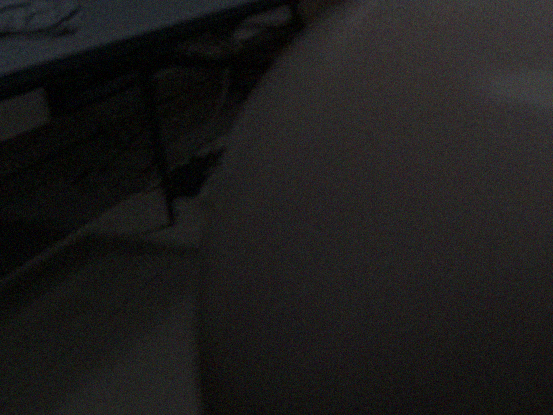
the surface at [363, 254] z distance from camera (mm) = 64
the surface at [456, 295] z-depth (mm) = 59
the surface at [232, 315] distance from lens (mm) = 78
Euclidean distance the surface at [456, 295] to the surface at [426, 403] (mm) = 10
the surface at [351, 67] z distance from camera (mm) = 72
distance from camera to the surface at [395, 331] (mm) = 62
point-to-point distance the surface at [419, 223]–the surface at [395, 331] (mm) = 10
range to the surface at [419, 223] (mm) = 61
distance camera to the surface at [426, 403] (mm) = 61
